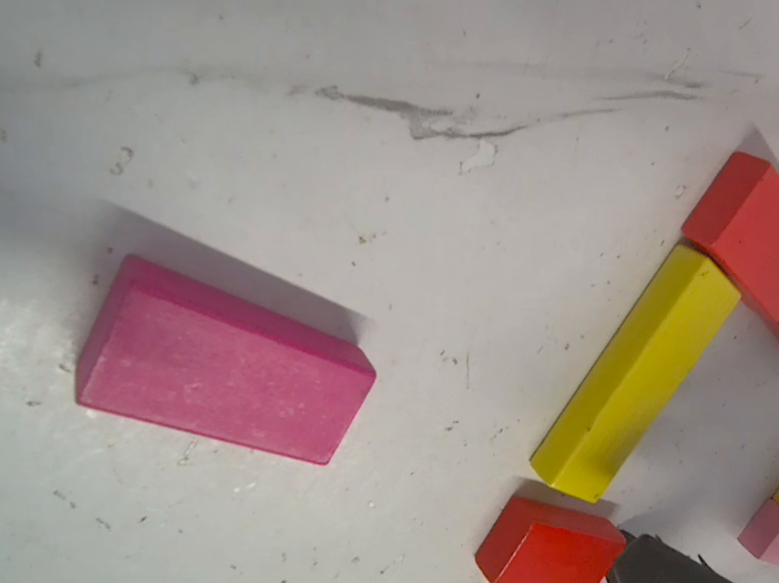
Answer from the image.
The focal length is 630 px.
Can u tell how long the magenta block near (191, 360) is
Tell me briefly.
Probably 6.0 centimeters.
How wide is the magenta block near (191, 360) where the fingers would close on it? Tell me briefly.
3.0 centimeters, roughly.
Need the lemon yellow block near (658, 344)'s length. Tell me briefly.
Somewhere around 8.9 centimeters.
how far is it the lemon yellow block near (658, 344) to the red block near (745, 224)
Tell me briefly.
~4.5 centimeters
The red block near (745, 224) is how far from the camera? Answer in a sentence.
I'd estimate 20.4 centimeters.
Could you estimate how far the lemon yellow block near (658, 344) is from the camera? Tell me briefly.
Somewhere near 21.1 centimeters.
